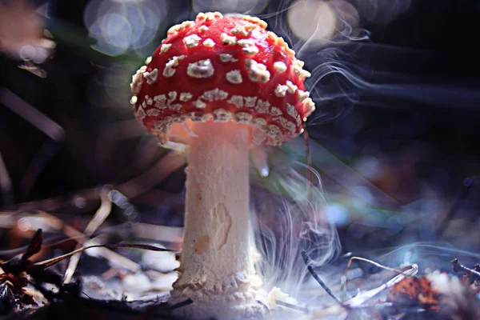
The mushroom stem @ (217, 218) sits 19.2cm from the camera.
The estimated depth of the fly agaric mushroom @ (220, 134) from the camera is 19.3cm.
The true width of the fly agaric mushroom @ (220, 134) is 6.2cm.
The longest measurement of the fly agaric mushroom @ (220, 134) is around 11.8cm.
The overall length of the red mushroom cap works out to 6.3cm.
